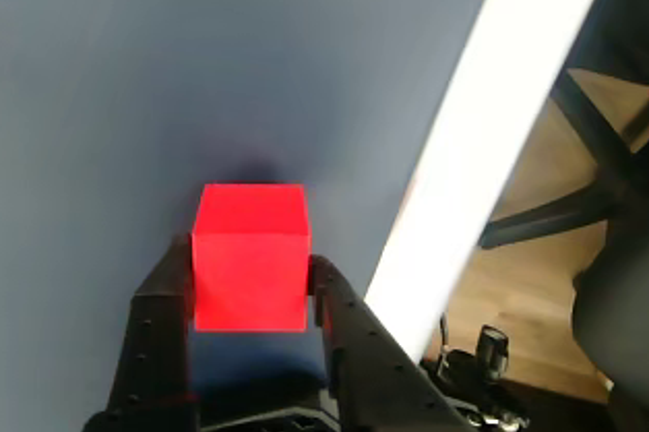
Prompt: How much jaw opening does the red cube require?
A. 0.6 in
B. 1.2 in
Response: B

Prompt: how far away is the red cube from the camera in this shot
A. 18.6 in
B. 10.0 in
C. 5.4 in
D. 34.5 in
Response: C

